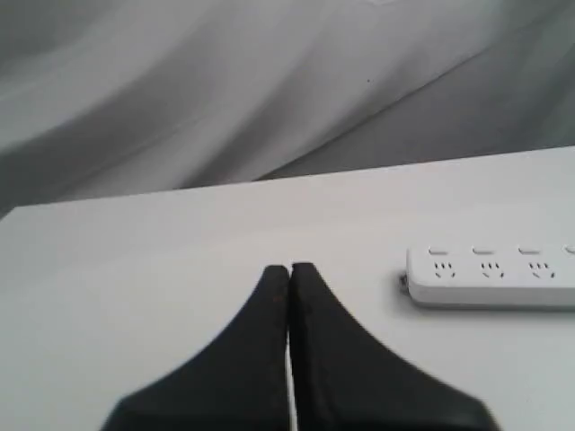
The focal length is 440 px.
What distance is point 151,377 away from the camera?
0.401 meters

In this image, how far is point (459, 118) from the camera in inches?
41.73

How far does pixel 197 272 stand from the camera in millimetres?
536

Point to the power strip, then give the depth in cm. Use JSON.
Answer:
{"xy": [489, 277], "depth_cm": 40.2}

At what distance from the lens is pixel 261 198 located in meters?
0.687

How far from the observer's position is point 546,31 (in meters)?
0.994

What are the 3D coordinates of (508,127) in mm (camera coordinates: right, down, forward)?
(542, -165, 1089)

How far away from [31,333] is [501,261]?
1.604 feet

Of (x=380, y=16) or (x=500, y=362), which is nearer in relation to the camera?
(x=500, y=362)

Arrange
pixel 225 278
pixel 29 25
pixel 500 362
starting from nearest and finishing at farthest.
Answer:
pixel 500 362, pixel 225 278, pixel 29 25

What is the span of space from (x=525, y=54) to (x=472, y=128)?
0.194 meters

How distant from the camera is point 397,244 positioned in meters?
0.532

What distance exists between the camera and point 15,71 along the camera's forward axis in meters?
0.870

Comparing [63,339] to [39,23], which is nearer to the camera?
[63,339]

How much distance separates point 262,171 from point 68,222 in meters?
0.447

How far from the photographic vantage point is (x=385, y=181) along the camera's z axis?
26.90 inches

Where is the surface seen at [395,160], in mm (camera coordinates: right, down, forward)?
(269, -87, 1083)

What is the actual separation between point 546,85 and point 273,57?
0.653 metres
